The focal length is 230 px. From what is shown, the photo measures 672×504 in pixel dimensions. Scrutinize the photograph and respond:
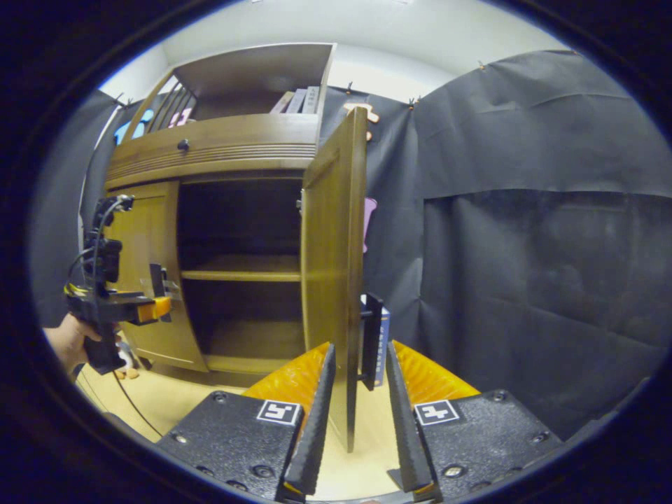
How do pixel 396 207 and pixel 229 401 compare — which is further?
pixel 396 207

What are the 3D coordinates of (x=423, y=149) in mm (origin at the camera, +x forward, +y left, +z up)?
(1007, -442, 619)

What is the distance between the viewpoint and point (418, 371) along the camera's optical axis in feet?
0.309

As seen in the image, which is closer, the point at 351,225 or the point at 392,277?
the point at 351,225

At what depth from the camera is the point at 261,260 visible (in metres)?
0.563

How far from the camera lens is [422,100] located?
94.9cm

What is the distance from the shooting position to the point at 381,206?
1.103m

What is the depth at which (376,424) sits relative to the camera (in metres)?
0.393

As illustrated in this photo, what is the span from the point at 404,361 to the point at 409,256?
110.3 cm

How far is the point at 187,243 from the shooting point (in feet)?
2.220

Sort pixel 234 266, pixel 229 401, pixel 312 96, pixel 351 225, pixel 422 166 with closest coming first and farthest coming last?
pixel 229 401 → pixel 351 225 → pixel 234 266 → pixel 312 96 → pixel 422 166

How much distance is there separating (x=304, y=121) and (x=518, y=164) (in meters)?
0.632

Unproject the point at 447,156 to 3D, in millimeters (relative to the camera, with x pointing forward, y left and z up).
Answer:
(816, -476, 483)

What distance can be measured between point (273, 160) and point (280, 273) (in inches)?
9.87

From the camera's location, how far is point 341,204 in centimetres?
16.0

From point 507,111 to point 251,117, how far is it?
0.798m

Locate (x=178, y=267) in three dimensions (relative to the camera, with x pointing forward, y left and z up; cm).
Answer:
(38.7, 33.1, -3.2)

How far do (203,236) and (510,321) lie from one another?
1.072 metres

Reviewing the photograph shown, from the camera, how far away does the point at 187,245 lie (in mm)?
678

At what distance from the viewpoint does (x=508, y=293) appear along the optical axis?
0.550 metres

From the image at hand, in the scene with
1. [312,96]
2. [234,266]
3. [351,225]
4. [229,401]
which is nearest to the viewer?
[229,401]

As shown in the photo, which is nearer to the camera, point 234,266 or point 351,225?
point 351,225

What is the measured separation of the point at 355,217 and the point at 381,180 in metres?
1.043
